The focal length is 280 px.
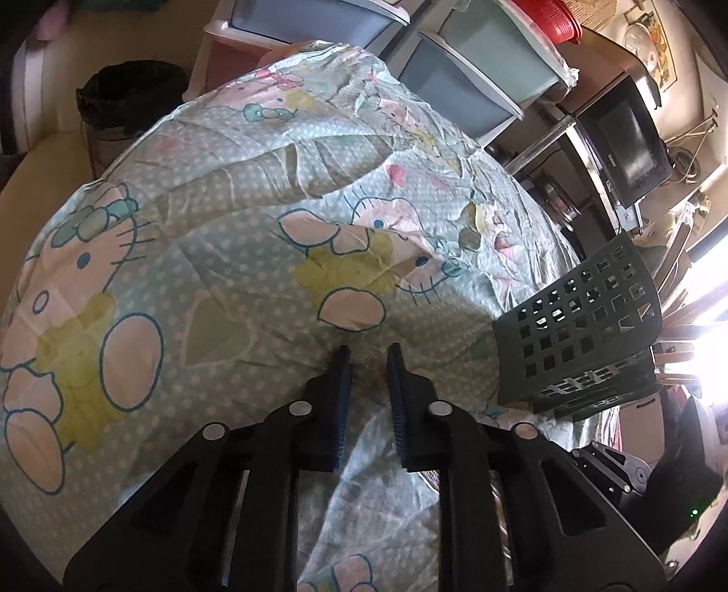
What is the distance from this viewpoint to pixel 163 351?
0.252 ft

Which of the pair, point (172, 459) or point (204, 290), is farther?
point (204, 290)

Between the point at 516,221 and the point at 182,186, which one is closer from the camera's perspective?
the point at 182,186

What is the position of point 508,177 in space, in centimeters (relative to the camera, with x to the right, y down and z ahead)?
(27.7, -21.4, 45.4)

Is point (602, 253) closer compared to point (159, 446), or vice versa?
point (159, 446)

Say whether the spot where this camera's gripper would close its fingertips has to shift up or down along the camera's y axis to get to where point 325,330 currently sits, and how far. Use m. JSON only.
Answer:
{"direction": "up", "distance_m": 0.018}

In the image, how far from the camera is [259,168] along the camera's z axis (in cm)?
13.3

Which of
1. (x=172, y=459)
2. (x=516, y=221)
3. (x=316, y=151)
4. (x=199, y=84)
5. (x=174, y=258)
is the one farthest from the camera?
(x=199, y=84)

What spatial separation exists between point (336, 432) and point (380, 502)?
0.159 ft

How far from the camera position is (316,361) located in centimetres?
10.6

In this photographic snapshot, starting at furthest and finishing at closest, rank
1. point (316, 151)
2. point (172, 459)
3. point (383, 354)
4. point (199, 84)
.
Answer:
1. point (199, 84)
2. point (316, 151)
3. point (383, 354)
4. point (172, 459)

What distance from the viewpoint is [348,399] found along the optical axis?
9.2 centimetres

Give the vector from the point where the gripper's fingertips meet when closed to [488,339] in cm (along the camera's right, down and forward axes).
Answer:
(8.6, -0.1, 4.7)

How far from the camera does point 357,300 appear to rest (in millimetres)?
128

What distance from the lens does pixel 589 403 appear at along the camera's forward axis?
0.17 m

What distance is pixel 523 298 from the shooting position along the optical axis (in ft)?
0.77

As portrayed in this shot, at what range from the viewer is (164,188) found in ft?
0.32

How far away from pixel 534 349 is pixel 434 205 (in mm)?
136

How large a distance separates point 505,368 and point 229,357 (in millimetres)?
168

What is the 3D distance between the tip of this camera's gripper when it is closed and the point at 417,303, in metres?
0.04

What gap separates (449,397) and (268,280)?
0.348 feet

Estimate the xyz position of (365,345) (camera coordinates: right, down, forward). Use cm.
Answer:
(0.1, 2.4, 12.0)

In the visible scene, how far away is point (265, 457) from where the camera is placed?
5.6 centimetres

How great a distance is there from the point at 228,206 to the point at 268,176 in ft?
0.10

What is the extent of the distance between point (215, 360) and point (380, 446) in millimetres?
71

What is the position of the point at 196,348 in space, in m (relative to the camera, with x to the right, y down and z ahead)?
(-0.058, 0.020, 0.084)

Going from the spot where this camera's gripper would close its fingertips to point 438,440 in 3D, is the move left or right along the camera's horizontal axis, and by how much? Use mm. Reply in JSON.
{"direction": "right", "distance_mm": 21}
